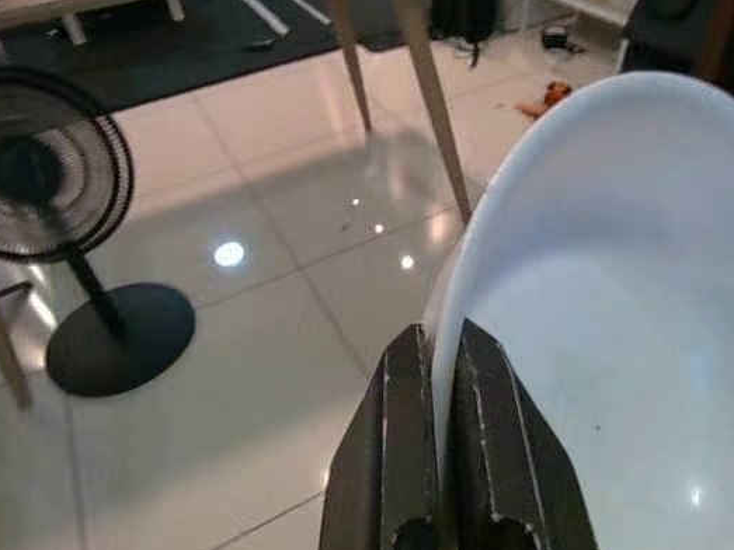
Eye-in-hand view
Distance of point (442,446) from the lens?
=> ~8.0 cm
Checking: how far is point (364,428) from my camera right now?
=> ~7.8 cm
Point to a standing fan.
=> (25,174)
